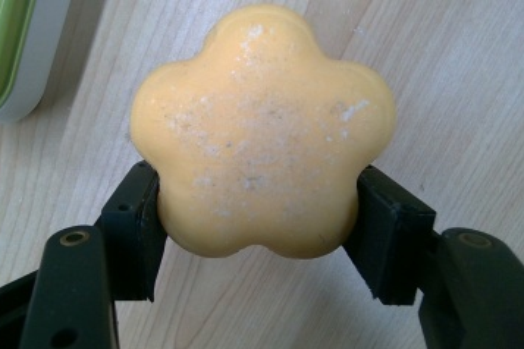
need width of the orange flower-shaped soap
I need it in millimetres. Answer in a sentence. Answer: The physical width of the orange flower-shaped soap comes out to 55 mm.
